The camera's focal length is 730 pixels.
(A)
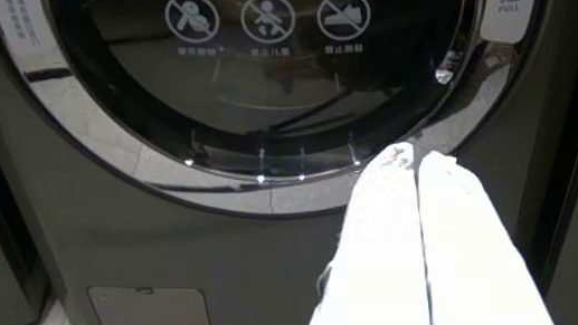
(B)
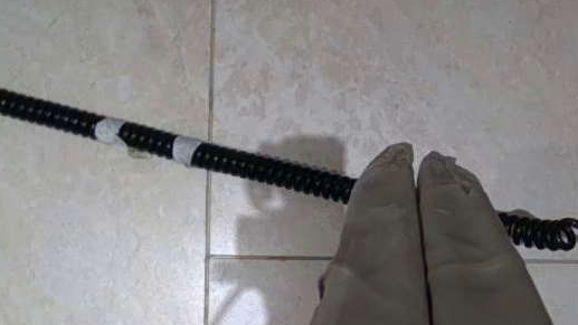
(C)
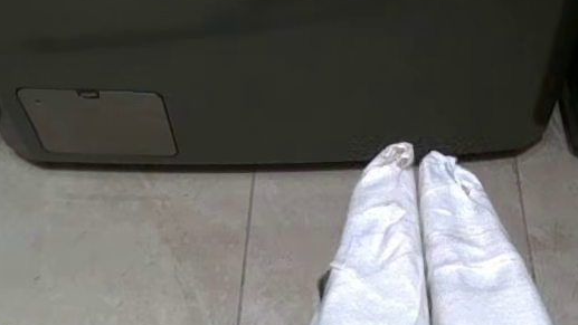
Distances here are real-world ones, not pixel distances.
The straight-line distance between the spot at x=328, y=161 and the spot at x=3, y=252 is 38.8 centimeters.
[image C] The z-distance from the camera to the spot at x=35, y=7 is 72.8 centimeters.
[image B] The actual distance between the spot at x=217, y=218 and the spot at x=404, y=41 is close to 21.2 centimeters.
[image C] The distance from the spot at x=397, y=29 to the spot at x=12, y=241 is 49.9 centimeters.
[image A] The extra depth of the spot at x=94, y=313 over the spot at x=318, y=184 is 19.3 centimeters.
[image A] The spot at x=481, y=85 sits 77.2 centimeters from the camera.
